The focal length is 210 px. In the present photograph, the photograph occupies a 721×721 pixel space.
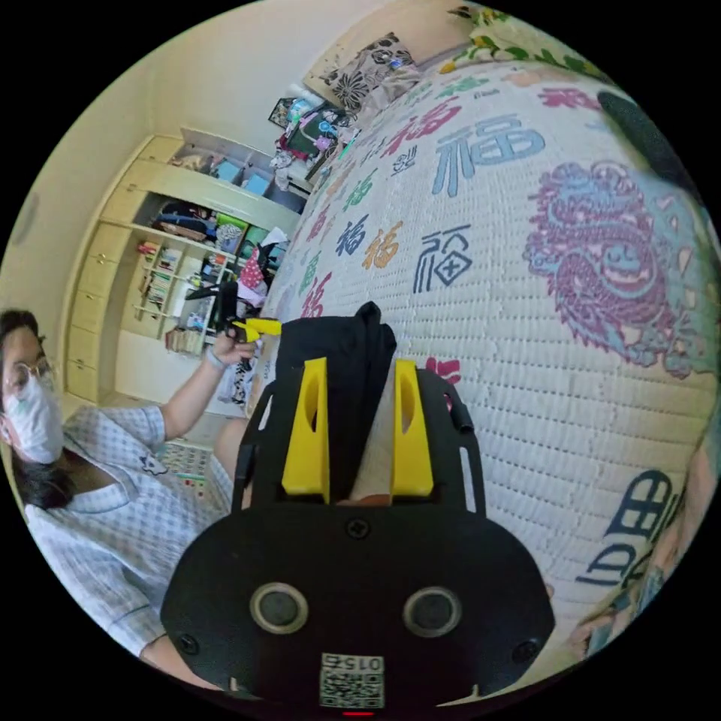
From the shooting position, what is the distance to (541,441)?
7.8cm

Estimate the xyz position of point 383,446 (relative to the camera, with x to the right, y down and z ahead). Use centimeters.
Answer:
(1.8, 6.5, 16.4)

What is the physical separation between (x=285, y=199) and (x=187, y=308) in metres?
1.870

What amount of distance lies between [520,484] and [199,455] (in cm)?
246.2

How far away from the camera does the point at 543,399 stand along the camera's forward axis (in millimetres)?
83

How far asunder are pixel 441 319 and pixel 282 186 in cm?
231.9

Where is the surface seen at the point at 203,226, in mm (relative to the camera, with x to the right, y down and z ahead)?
(-1805, -1597, 1684)

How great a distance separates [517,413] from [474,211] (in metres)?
0.160

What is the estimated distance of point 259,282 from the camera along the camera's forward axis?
122.9cm

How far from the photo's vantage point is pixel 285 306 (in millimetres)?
540

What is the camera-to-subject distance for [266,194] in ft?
6.511

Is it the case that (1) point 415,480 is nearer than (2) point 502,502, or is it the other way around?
(1) point 415,480

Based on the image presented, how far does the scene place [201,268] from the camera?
6.778ft

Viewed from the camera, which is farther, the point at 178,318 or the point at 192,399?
the point at 178,318

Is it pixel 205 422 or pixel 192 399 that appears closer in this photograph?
pixel 192 399

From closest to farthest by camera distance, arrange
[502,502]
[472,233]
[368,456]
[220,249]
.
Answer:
[502,502], [472,233], [368,456], [220,249]

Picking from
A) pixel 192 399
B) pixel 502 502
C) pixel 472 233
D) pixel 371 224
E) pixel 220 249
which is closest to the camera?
pixel 502 502

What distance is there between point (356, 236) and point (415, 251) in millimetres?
149

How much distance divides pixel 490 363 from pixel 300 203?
3.143m

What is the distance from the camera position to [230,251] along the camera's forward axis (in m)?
1.931

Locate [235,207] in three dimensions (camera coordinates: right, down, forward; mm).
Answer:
(-1423, -1795, 1732)

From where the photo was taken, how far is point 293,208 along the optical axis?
2.232 meters

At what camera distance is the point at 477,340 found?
12.0 centimetres
